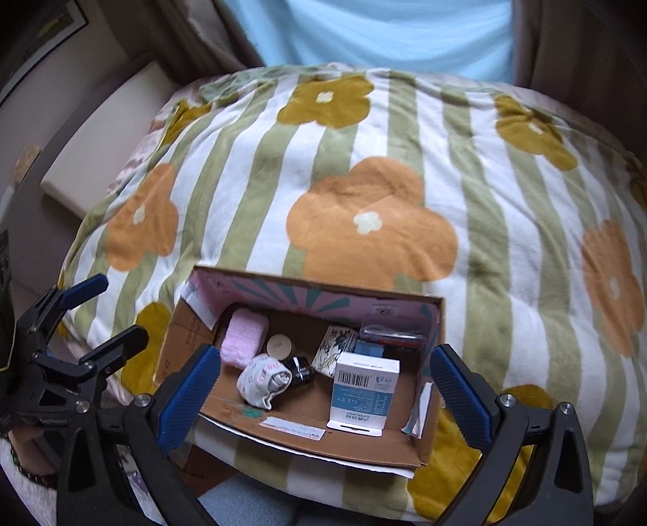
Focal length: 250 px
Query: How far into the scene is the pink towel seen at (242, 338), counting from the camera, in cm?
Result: Maybe 30.4 cm.
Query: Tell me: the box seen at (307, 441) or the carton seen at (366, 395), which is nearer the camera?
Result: That would be the box.
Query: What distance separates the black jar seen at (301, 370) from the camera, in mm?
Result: 275 mm, roughly.
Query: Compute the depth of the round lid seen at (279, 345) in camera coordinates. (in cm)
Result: I'd say 30.0 cm.
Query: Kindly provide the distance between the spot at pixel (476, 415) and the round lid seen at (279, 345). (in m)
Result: It comes to 0.266 m.
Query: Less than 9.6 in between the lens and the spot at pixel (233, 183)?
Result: No.
